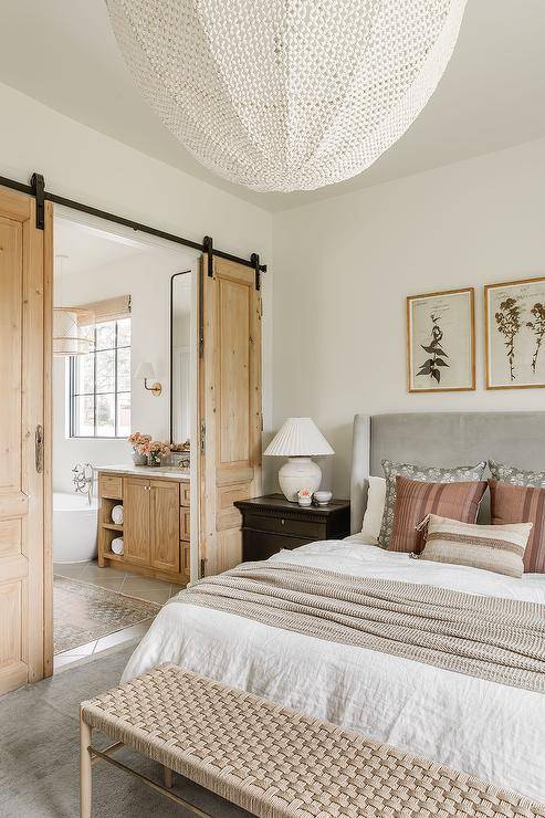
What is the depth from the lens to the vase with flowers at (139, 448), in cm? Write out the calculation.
Edges: (138, 431), (138, 465)
Real span parallel to the image plane ≈ 29.3 cm
Span in pixels = 465 - 431 = 34 px
Focal length ≈ 580 px
Distance from the camera = focal length * real span / span in pixels = 580 * 29.3 / 34 = 499.8 cm
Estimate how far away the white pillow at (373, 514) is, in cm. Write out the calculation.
Edges: (378, 477), (369, 542)
Real span parallel to the image plane ≈ 39.3 cm
Span in pixels = sqrt((378 - 369)^2 + (542 - 477)^2) = 66 px
Distance from the camera = focal length * real span / span in pixels = 580 * 39.3 / 66 = 345.4 cm
